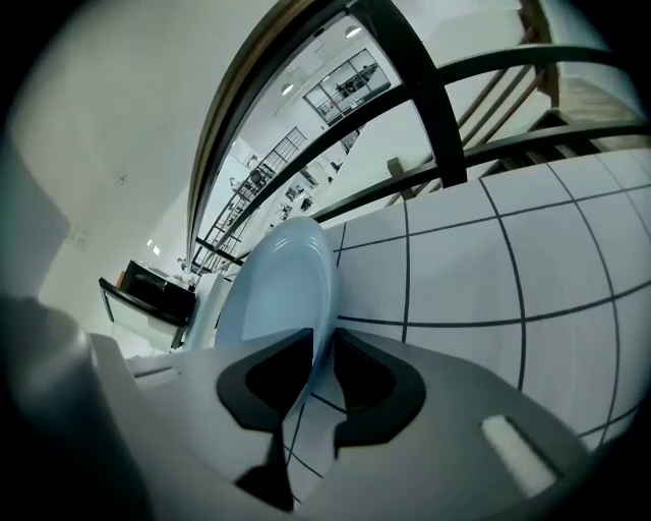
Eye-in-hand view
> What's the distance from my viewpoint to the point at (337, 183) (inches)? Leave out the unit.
81.6
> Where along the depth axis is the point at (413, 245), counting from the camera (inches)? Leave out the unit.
4.1
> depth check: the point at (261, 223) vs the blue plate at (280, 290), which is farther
point at (261, 223)
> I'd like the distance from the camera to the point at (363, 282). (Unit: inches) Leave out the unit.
4.7
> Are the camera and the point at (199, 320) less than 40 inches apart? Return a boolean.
True
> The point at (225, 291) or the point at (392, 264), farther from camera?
point at (225, 291)
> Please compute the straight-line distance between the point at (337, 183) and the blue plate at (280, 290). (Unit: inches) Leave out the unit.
85.4
